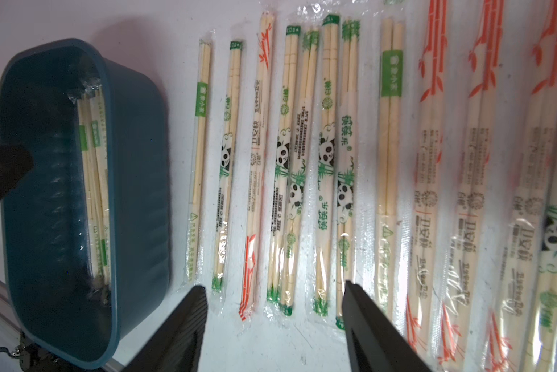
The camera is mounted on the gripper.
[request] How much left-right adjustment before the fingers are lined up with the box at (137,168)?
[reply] 0.117 m to the left
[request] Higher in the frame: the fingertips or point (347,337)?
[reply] The fingertips
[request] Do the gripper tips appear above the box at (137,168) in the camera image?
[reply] No
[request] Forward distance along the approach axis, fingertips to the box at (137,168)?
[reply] About 0.111 m
